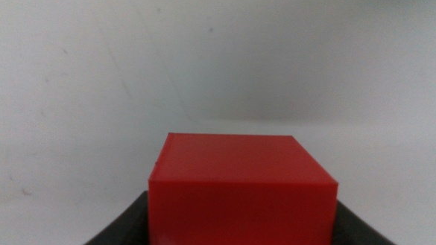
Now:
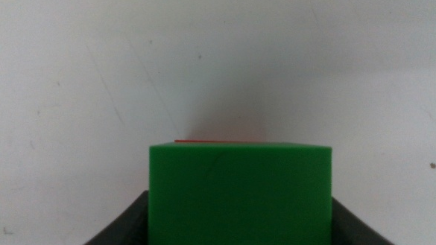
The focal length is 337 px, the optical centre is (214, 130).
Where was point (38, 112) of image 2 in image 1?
[47, 81]
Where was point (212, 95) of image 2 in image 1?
[222, 72]
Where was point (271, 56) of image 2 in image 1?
[290, 30]
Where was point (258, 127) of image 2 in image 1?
[269, 109]
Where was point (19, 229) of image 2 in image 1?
[36, 191]
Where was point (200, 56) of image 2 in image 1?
[211, 29]
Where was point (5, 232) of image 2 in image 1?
[24, 192]
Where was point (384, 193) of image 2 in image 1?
[395, 184]
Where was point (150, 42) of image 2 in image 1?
[159, 10]
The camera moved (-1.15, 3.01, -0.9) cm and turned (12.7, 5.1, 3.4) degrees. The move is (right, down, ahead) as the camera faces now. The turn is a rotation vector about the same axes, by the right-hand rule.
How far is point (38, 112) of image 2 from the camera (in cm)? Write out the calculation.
Same point in image 1: (47, 81)
Lens distortion: small
With the camera's turn undone = (47, 81) rotated by (-12.7, -5.1, -3.4) degrees = (8, 167)
Disparity in y = 167 - 112 = 55 px
Pixels from centre = 167 - 130 = 37 px
Depth = (focal length * move down - pixels from centre * move ahead) / disparity = (337 * 3.01 - 37 * (-0.9)) / 55 = (1014.37 - (-33.3)) / 55 = 1047.67 / 55 = 19.0 cm
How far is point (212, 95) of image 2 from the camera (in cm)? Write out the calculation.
Same point in image 1: (222, 72)
Lens distortion: small
With the camera's turn undone = (222, 72) rotated by (-12.7, -5.1, -3.4) degrees = (191, 148)
Disparity in y = 148 - 95 = 53 px
Pixels from centre = 148 - 130 = 18 px
Depth = (focal length * move down - pixels from centre * move ahead) / disparity = (337 * 3.01 - 18 * (-0.9)) / 53 = (1014.37 - (-16.2)) / 53 = 1030.57 / 53 = 19.4 cm
